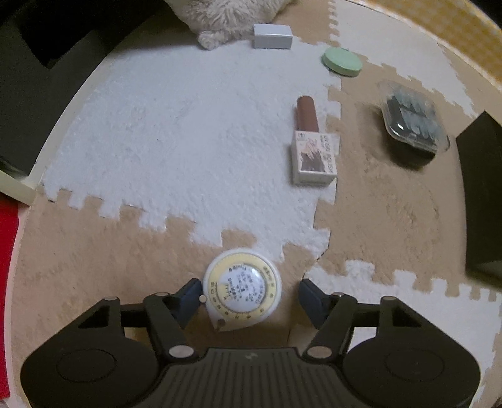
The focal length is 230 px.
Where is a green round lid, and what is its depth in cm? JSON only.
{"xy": [342, 61], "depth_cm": 20.9}
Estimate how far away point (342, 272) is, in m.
0.17
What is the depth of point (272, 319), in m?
0.16
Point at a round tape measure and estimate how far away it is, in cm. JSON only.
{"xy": [243, 287], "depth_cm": 14.9}
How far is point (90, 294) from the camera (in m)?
0.16
